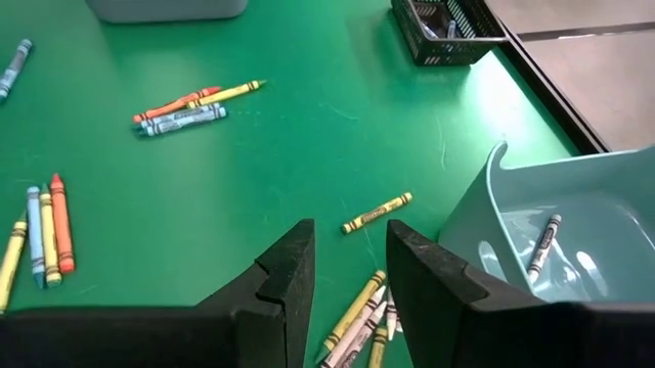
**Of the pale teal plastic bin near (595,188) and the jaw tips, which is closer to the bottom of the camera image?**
The jaw tips.

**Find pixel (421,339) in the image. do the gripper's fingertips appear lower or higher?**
Higher.

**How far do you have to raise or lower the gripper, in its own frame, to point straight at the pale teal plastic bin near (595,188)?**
Down by 75 mm.

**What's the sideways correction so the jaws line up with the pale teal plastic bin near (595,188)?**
Right by 278 mm.

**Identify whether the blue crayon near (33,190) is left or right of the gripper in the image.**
Left.

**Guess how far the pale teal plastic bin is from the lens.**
353 mm.

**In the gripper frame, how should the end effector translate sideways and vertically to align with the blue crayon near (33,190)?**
Left by 257 mm, then down by 49 mm.

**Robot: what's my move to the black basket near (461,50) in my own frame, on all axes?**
Right by 155 mm, then up by 64 mm, then forward by 343 mm.

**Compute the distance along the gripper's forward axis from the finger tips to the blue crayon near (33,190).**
161 mm.

